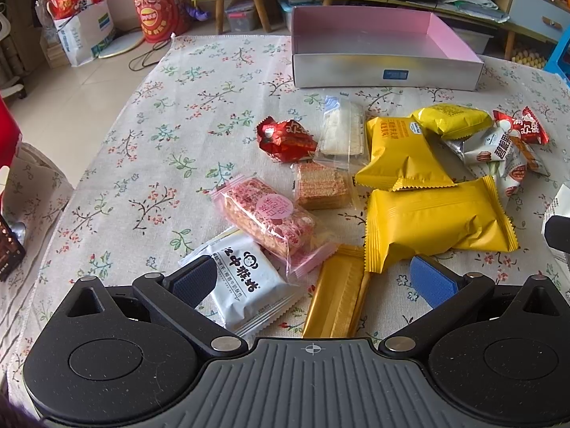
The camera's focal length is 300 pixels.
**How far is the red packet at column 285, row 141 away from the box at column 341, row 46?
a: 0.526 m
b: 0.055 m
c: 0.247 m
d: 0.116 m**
c

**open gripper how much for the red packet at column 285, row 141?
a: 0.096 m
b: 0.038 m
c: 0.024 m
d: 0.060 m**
b

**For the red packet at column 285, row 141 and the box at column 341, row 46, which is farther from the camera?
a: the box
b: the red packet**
a

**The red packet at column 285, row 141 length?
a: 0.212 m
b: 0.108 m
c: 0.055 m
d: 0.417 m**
c

